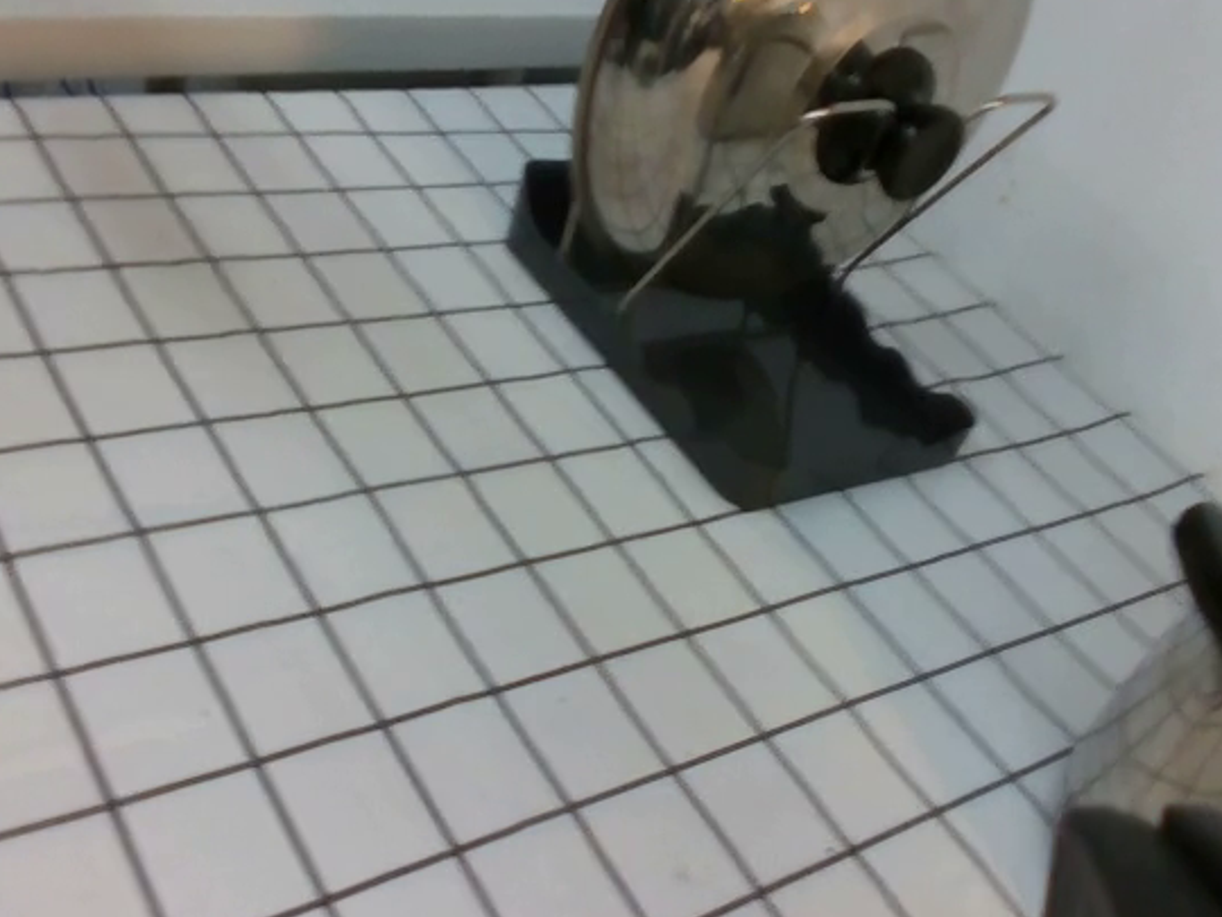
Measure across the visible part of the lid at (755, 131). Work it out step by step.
True span ~ 14.4 cm
Edges: (575, 131), (962, 131)
Apparent span = 962 - 575 = 387 px
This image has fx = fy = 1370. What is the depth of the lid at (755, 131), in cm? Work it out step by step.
Depth = focal length * true span / apparent span = 1370 * 14.4 / 387 = 51.0 cm
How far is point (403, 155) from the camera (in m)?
0.699
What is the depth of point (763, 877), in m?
0.417
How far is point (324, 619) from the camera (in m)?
0.438
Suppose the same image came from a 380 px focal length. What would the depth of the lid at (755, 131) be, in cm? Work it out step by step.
Depth = focal length * true span / apparent span = 380 * 14.4 / 387 = 14.1 cm
